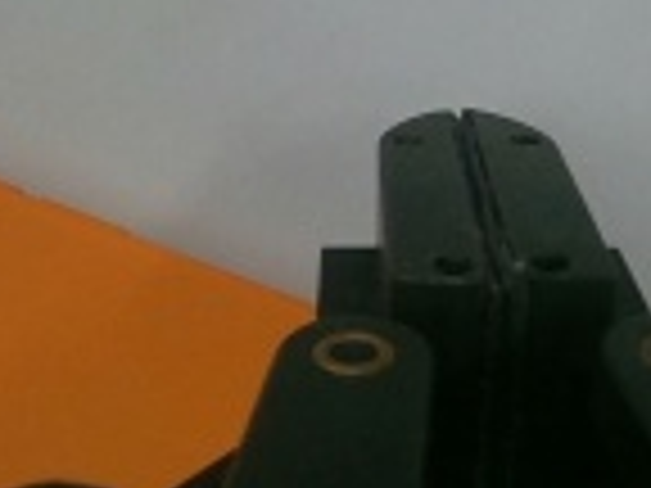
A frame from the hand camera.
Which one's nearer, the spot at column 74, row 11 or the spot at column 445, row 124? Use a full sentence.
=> Between the spot at column 74, row 11 and the spot at column 445, row 124, the lens is nearest to the spot at column 445, row 124.
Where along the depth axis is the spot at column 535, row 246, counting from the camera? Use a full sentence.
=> Looking through the camera, the spot at column 535, row 246 is about 7.8 centimeters away.
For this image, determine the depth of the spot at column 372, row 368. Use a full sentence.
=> The camera is separated from the spot at column 372, row 368 by 7.0 centimeters.
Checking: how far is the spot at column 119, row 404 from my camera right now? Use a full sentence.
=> The estimated depth of the spot at column 119, row 404 from the camera is 10.8 centimeters.
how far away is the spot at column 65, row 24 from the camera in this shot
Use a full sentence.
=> From the lens, the spot at column 65, row 24 is about 12.9 centimeters away.
